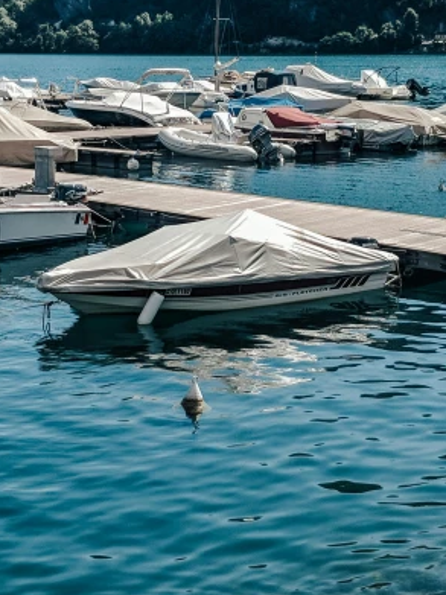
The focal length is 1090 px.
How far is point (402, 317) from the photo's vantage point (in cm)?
2115

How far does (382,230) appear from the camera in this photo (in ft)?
82.2

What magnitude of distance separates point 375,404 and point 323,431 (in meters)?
1.46

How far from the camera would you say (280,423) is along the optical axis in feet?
49.9

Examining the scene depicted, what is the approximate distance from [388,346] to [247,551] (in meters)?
8.46

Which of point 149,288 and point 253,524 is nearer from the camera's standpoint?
point 253,524

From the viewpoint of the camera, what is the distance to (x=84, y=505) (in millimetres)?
12376

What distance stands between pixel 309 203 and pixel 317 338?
9845 millimetres

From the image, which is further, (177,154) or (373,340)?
(177,154)

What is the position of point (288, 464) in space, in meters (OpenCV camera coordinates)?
(0.80, 2.05, 13.72)

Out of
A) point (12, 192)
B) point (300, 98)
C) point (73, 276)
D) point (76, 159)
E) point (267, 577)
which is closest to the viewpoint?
point (267, 577)

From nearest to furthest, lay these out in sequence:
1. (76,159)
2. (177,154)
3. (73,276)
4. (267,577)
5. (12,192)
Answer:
(267,577) → (73,276) → (12,192) → (76,159) → (177,154)

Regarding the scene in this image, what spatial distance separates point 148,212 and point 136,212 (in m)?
0.48

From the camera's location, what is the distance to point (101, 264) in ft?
63.9

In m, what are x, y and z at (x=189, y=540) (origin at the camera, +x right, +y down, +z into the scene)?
(-0.35, 2.52, 11.60)

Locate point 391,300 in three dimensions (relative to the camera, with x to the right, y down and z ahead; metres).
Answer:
(3.41, 0.05, 22.23)

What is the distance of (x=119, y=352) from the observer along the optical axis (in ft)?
61.1

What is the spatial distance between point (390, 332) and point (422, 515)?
810 centimetres

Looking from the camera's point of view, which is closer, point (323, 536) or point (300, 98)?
point (323, 536)

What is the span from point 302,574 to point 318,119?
44.5 meters

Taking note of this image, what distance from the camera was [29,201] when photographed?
27.1 meters

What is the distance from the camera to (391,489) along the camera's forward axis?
12961mm

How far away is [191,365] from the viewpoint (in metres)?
17.7
